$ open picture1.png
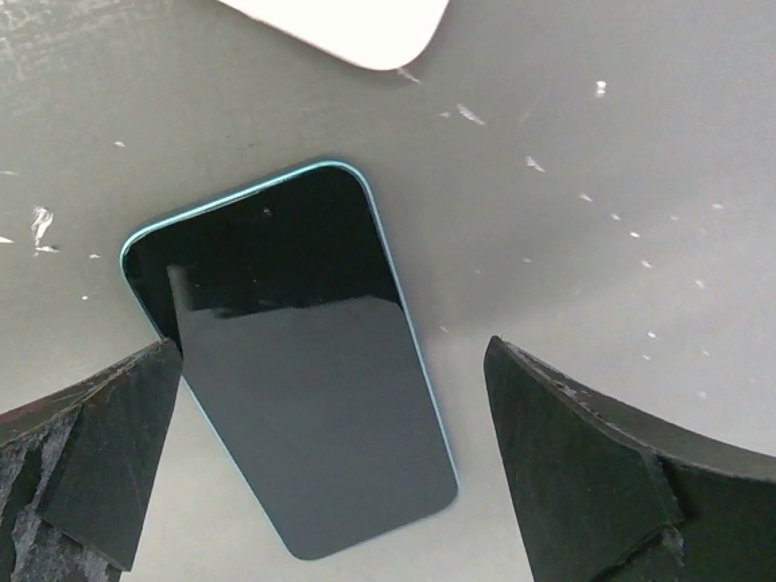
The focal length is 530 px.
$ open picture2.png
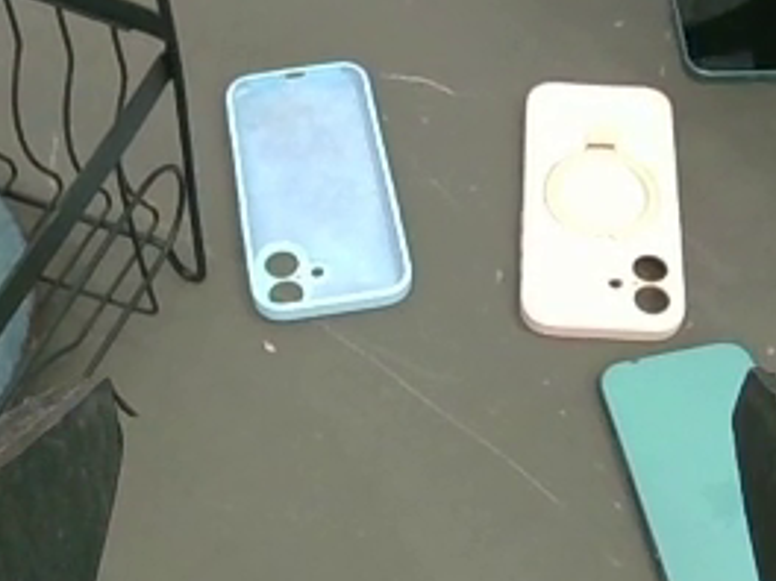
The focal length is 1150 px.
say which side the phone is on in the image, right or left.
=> Right.
